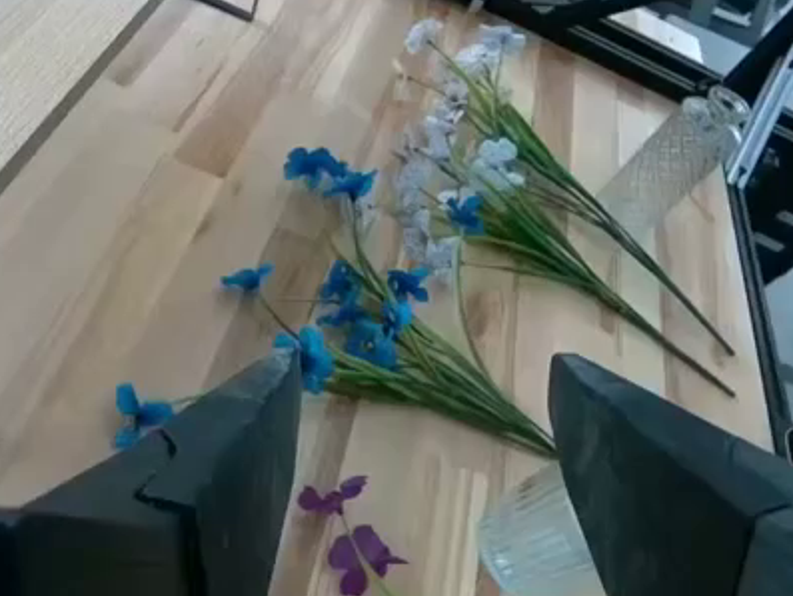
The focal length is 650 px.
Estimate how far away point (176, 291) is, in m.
0.38
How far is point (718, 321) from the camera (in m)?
0.54
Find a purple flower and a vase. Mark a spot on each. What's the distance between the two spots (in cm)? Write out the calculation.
Purple flower: pixel (364, 545), depth: about 32.0 cm
Vase: pixel (694, 141), depth: about 48.6 cm
Difference in the image plane: about 34.0 cm
Depth difference = 48.6 - 32.0 = 16.6 cm
Total distance = sqrt(difference in the image plane^2 + depth difference^2) = sqrt(34.0^2 + 16.6^2) = 37.8 cm
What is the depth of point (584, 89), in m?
0.68
